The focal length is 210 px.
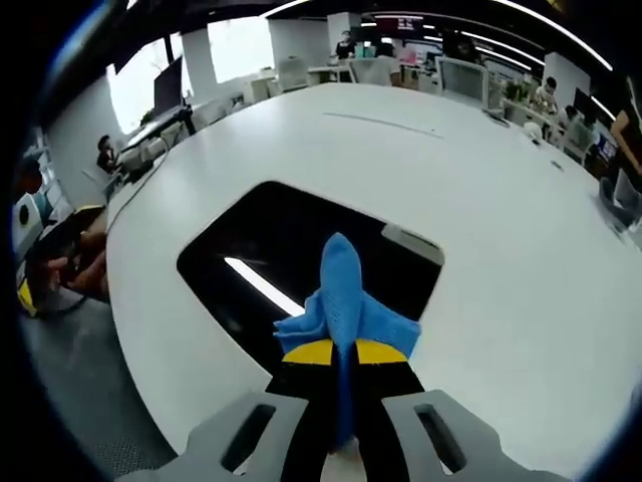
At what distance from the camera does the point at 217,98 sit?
3388mm

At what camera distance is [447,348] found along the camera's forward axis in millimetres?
121

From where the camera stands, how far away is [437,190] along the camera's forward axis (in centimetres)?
23.0

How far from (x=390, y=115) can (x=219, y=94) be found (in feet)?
16.592

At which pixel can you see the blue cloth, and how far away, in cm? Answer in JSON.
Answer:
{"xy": [344, 306], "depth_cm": 11.1}

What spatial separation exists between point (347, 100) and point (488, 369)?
0.718 m

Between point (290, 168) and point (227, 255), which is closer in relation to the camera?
point (227, 255)

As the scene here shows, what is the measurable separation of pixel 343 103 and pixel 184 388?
69.8cm

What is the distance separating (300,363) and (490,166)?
0.391m

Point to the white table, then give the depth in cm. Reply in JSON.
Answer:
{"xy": [502, 231], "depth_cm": 18.3}

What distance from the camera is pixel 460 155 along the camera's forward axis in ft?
0.969

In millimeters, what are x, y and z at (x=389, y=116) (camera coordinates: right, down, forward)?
(133, -306, 425)

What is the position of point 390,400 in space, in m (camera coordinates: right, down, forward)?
(0.019, 0.051, 0.055)

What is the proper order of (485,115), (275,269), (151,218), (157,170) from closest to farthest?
1. (275,269)
2. (151,218)
3. (157,170)
4. (485,115)

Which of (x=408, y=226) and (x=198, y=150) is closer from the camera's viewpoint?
(x=408, y=226)

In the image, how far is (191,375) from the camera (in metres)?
0.115

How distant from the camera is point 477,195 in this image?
223 millimetres

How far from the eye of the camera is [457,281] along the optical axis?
15.3 cm

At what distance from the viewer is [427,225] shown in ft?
0.637
